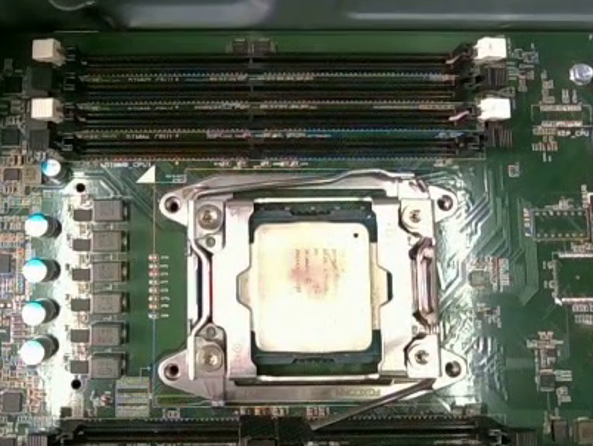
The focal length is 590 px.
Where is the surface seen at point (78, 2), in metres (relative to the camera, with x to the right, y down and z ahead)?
(-0.071, -0.072, 0.180)

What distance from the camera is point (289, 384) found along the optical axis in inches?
7.77

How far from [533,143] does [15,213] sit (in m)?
0.18

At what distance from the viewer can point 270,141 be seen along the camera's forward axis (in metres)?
0.20

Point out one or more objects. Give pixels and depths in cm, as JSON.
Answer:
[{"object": "cpu cover", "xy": [202, 276], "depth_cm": 19.5}]

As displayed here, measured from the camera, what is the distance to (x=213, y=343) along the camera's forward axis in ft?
0.63

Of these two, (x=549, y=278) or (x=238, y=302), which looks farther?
(x=549, y=278)

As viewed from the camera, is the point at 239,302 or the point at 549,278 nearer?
the point at 239,302

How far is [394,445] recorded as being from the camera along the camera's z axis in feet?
0.65

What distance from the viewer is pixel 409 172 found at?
0.684 ft

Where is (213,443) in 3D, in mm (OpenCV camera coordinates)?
(-27, 71, 190)

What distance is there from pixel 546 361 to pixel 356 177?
0.09m

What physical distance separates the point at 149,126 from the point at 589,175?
0.16 meters

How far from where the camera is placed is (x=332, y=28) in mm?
213

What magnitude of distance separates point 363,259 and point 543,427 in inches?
3.30

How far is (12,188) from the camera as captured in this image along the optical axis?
192 mm

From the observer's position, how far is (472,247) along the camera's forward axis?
21.0 centimetres
